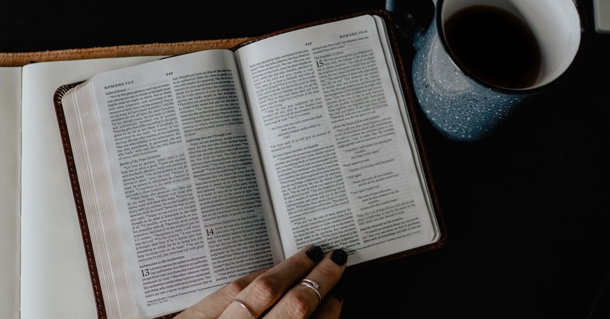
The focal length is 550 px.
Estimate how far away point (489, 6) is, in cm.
36.9
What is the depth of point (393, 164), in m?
0.398
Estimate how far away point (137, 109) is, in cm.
39.4
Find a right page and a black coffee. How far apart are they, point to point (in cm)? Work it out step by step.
Right page: at (339, 141), depth ≈ 39.8 cm
Black coffee: at (493, 46), depth ≈ 37.6 cm
Gap across the image ≈ 12.4 cm
Depth gap = 39.8 − 37.6 = 2.2 cm
Total distance = √(gap across the image² + depth gap²) = √(12.4² + 2.2²) = 12.6 cm
